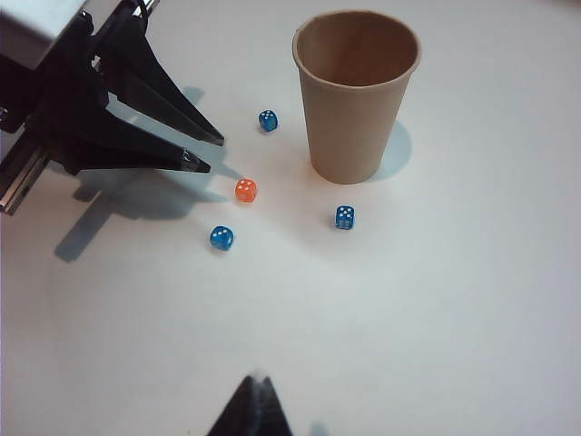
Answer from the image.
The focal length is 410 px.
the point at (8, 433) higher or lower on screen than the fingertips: lower
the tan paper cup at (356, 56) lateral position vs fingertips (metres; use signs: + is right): 0.044
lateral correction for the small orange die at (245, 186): left
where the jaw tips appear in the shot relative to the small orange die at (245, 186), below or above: below
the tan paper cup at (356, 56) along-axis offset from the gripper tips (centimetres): 23.0
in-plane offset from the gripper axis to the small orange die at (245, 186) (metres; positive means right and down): (-0.030, 0.050)
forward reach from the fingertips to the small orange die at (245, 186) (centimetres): 19.3
